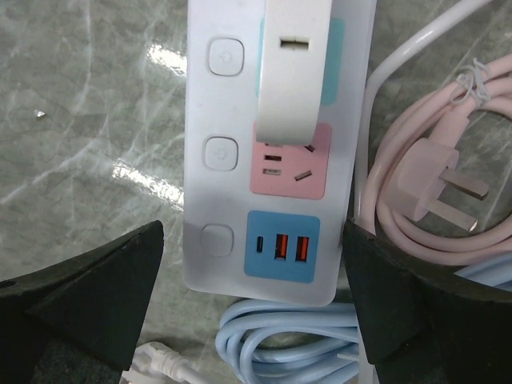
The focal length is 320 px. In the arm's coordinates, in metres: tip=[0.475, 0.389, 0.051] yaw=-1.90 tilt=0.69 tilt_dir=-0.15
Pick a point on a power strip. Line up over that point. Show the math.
Power strip: pixel (266, 206)
Spot straight below the gripper: (251, 229)
Offset right in the picture ≈ 0.007 m
Offset up in the picture ≈ 0.012 m
Picture right, in the arm's axes = (cos(yaw), sin(yaw)) = (cos(-1.90), sin(-1.90)) = (-0.323, -0.946)
Picture up, in the arm's axes = (-sin(yaw), cos(yaw)) = (0.946, -0.323)
Move = offset right * picture right + offset up * picture up = 0.007 * (-0.323, -0.946) + 0.012 * (0.946, -0.323) = (0.009, -0.010) m
New position = tip + move = (0.475, 0.389) + (0.009, -0.010) = (0.484, 0.379) m
Length of the move = sqrt(0.009^2 + (-0.010)^2) = 0.013 m
Lined up already (within 0.02 m)? 0.013 < 0.02, so yes
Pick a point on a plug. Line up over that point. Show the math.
Plug: pixel (424, 172)
Spot straight below the gripper: (251, 229)
Offset right in the picture ≈ 0.074 m
Offset up in the picture ≈ 0.030 m
Picture right, in the arm's axes = (cos(yaw), sin(yaw)) = (cos(-1.90), sin(-1.90)) = (-0.323, -0.946)
Picture up, in the arm's axes = (-sin(yaw), cos(yaw)) = (0.946, -0.323)
Move = offset right * picture right + offset up * picture up = 0.074 * (-0.323, -0.946) + 0.030 * (0.946, -0.323) = (0.004, -0.080) m
New position = tip + move = (0.475, 0.389) + (0.004, -0.080) = (0.479, 0.309) m
Length of the move = sqrt(0.004^2 + (-0.080)^2) = 0.080 m
Lined up already (within 0.02 m)? 0.080 >= 0.02, so no
